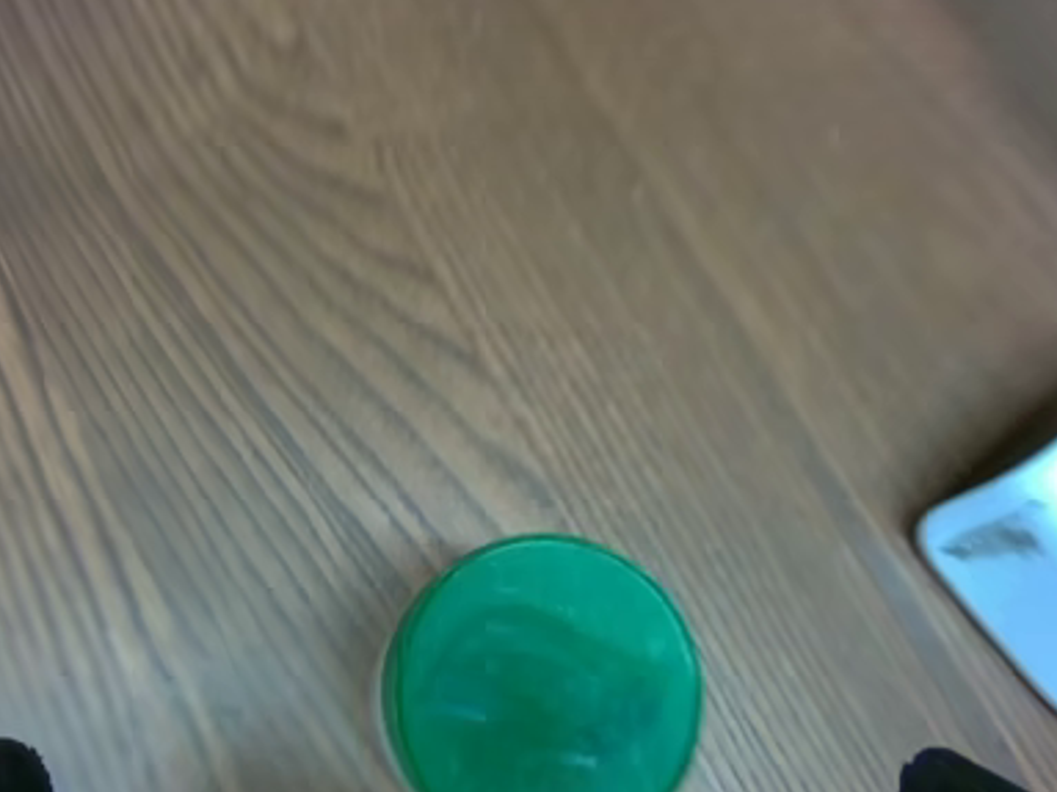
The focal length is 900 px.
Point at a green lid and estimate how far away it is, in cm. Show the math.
Pixel: (536, 671)
Edge pixels: (404, 624), (686, 765)
Span in the image = sqrt((686 - 404)**2 + (765 - 624)**2) = 315 px
True span ~ 6.3 cm
Depth = focal length * true span / span in the image = 900 * 6.3 / 315 = 18.0 cm
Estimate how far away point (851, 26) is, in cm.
35.3
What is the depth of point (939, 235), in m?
0.331
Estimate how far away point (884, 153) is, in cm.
33.8
